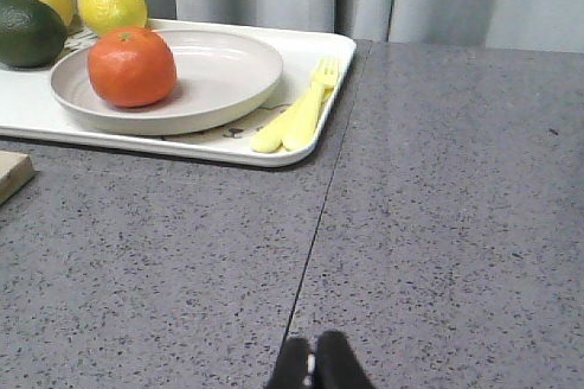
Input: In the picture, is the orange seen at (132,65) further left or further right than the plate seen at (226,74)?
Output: left
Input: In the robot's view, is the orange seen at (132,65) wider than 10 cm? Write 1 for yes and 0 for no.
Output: 0
